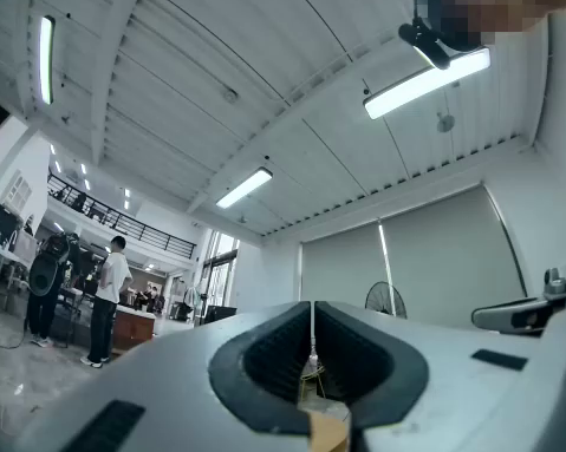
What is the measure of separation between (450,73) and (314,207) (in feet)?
8.860

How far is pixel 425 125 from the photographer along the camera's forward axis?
1434mm

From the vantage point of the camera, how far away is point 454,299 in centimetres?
156.9

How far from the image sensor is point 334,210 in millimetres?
3153

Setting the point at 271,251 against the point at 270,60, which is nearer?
the point at 270,60

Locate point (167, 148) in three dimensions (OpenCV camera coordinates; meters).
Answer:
(-1.670, -1.061, 2.217)

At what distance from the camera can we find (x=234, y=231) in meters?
4.051

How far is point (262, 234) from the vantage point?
449.4 centimetres

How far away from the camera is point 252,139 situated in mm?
1971

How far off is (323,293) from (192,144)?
3.146 m

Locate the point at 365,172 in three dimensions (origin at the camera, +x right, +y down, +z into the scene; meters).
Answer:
(1.163, -0.755, 2.271)

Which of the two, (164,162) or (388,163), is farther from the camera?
(164,162)

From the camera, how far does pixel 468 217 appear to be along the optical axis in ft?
5.545

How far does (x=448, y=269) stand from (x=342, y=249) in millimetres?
1767

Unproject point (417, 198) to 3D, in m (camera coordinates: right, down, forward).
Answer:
(2.054, -0.398, 2.236)

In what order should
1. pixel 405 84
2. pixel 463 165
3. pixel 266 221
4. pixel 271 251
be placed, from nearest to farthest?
pixel 405 84
pixel 463 165
pixel 266 221
pixel 271 251

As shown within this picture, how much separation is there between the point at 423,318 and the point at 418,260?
2.672 feet

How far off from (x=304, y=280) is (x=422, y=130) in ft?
10.510

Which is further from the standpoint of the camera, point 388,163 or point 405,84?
point 388,163

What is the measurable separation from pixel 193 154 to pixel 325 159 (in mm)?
1831

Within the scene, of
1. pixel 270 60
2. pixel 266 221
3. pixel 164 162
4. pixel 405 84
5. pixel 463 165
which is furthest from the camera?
pixel 266 221

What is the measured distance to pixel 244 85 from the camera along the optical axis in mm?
1425

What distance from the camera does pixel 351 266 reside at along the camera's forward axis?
2867 mm
